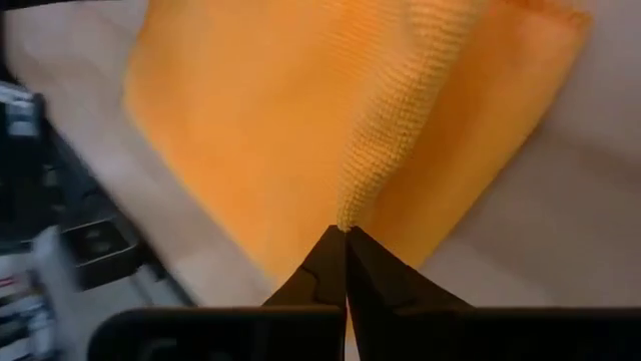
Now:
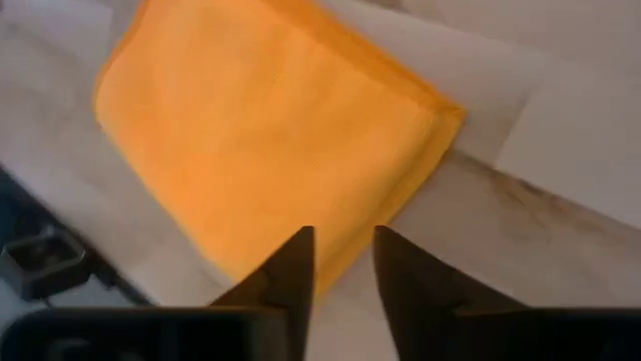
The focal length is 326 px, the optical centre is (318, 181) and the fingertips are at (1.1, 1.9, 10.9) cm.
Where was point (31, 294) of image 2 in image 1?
[84, 283]
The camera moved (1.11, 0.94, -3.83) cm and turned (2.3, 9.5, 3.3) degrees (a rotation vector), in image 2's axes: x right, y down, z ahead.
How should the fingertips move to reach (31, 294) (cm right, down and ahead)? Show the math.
Match in image 1: (84, 283)
Lens distortion: small
Corrected for the turn = (84, 283) rotated by (-2.3, -9.5, -3.3) degrees = (-7, 332)
Disparity in x = -7 - 31 = -38 px
Pixels from centre = -7 - 318 = -325 px
Depth = (focal length * move right - pixels from centre * move ahead) / disparity = (326 * 1.11 - (-325) * (-3.83)) / (-38) = (361.86 - 1244.75) / (-38) = -882.89 / (-38) = 23.2 cm
Right of the camera ~ -20.7 cm
Down from the camera ~ 8.1 cm
Offset = (right, down, depth) - fingertips = (-20.7, 8.1, 23.2) - (1.1, 1.9, 10.9) = (-21.8, 6.2, 12.3) cm
Between the fingers? no
